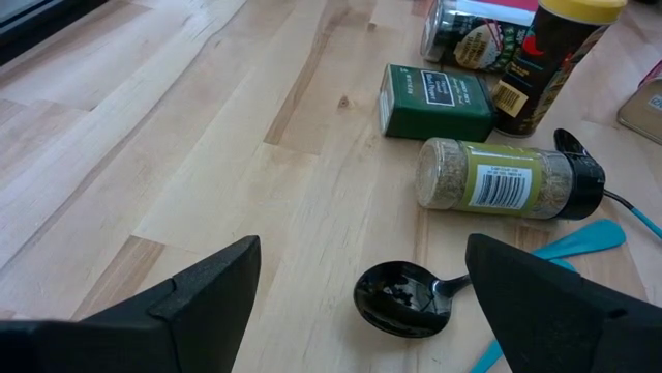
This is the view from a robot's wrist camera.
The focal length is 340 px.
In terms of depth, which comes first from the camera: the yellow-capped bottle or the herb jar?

the herb jar

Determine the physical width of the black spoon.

3.8 cm

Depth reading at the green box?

24.7 cm

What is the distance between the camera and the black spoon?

15.8 cm

